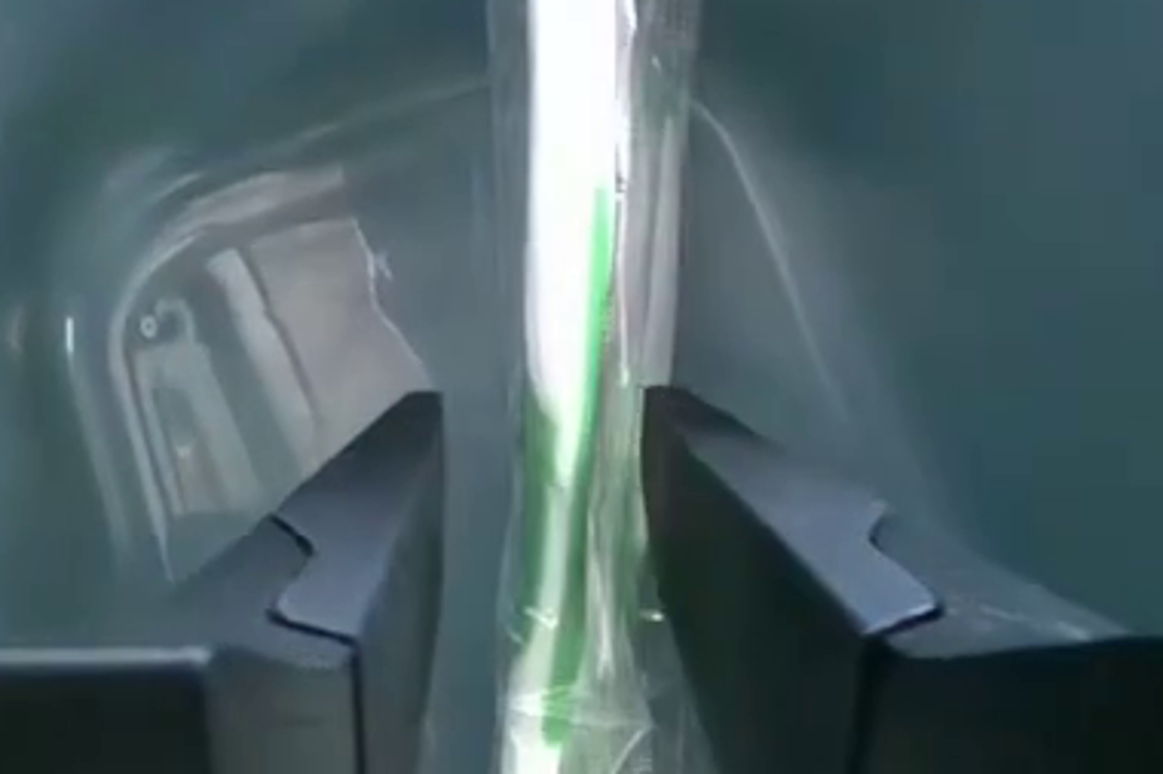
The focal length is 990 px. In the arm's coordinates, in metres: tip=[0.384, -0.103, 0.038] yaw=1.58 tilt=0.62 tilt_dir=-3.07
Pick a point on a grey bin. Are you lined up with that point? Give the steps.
Grey bin: pixel (19, 172)
Spot straight below the gripper: (560, 420)
Gap right in the picture: about -0.069 m
Gap up in the picture: about 0.033 m
Picture right, in the arm's axes = (cos(yaw), sin(yaw)) = (cos(1.58), sin(1.58)) = (-0.009, 1.000)
Picture up, in the arm's axes = (-sin(yaw), cos(yaw)) = (-1.000, -0.009)
Move = gap right * picture right + gap up * picture up = -0.069 * (-0.009, 1.000) + 0.033 * (-1.000, -0.009) = (-0.032, -0.069) m
Goal = tip + move = (0.384, -0.103) + (-0.032, -0.069) = (0.352, -0.172) m
Length of the move = sqrt((-0.032)^2 + (-0.069)^2) = 0.076 m
Lined up (within 0.02 m)? 0.076 >= 0.02, so no
